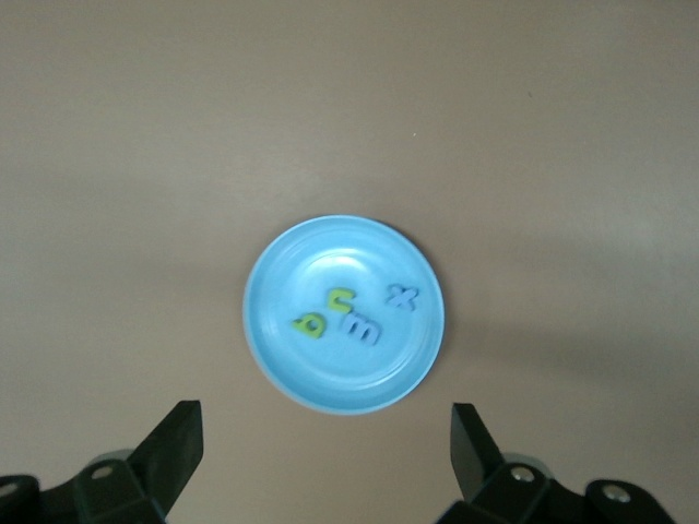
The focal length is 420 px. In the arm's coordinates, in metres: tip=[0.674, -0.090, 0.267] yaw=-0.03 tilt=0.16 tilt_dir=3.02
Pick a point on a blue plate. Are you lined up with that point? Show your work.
Blue plate: at (343, 306)
Where the gripper would land: (385, 308)
Offset right in the picture ≈ -0.042 m
Offset up in the picture ≈ 0.003 m
Picture right, in the arm's axes = (cos(yaw), sin(yaw)) = (cos(-0.03), sin(-0.03)) = (1.000, -0.030)
Picture up, in the arm's axes = (-sin(yaw), cos(yaw)) = (0.030, 1.000)
Move = offset right · picture right + offset up · picture up = -0.042 · (1.000, -0.030) + 0.003 · (0.030, 1.000) = (-0.042, 0.004) m
Goal = tip + move = (0.674, -0.090) + (-0.042, 0.004) = (0.632, -0.086) m
Distance to move = √((-0.042)² + 0.004²) = 0.042 m
Lined up (within 0.02 m)? 0.042 ≥ 0.02, so no
